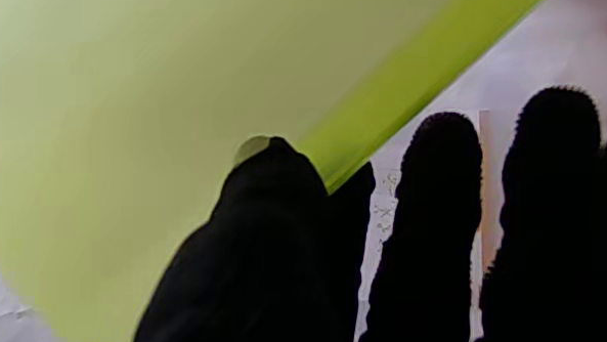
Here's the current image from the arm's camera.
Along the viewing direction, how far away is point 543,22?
About 0.620 m.
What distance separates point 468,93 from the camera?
0.639 m or so.
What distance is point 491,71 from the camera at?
Approximately 0.634 m.
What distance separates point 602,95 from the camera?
Looks like 0.588 m.
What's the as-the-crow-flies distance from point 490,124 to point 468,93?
Roughly 0.046 m in a straight line.
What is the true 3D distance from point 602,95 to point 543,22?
It comes to 0.110 m.
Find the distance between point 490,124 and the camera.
Maybe 0.624 m.
